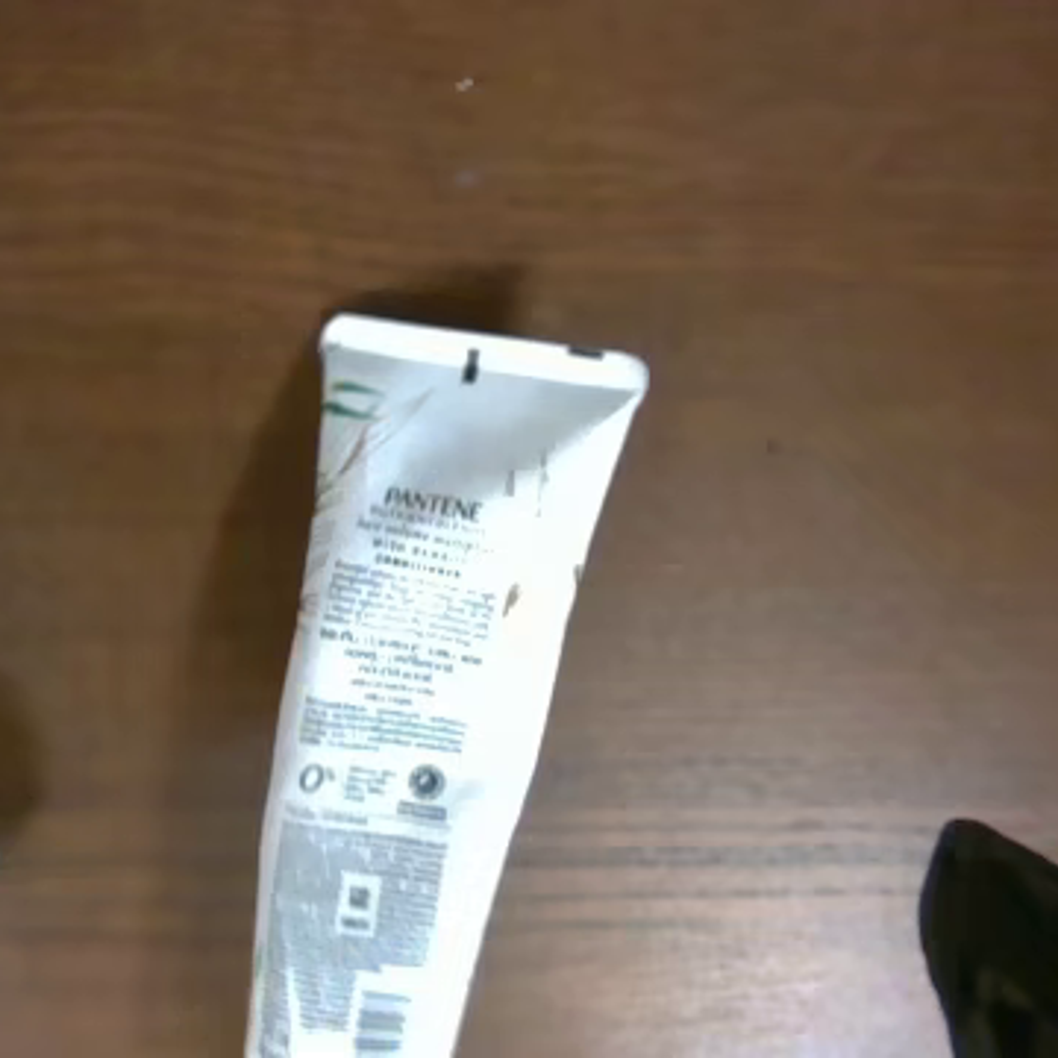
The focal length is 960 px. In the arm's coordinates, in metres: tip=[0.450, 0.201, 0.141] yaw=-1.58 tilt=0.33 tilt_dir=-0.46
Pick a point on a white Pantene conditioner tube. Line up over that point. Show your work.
White Pantene conditioner tube: at (474, 421)
Going straight down, the gripper lands at: (358, 631)
Error right in the picture ≈ 0.024 m
Error up in the picture ≈ 0.043 m
Picture right, in the arm's axes = (cos(yaw), sin(yaw)) = (cos(-1.58), sin(-1.58)) = (-0.009, -1.000)
Picture up, in the arm's axes = (-sin(yaw), cos(yaw)) = (1.000, -0.009)
Move = error right × picture right + error up × picture up = 0.024 × (-0.009, -1.000) + 0.043 × (1.000, -0.009) = (0.043, -0.024) m
Target = tip + move = (0.450, 0.201) + (0.043, -0.024) = (0.493, 0.177) m
Distance to move = √(0.043² + (-0.024)²) = 0.049 m
Lined up before moving (within 0.02 m)? 0.049 ≥ 0.02, so no
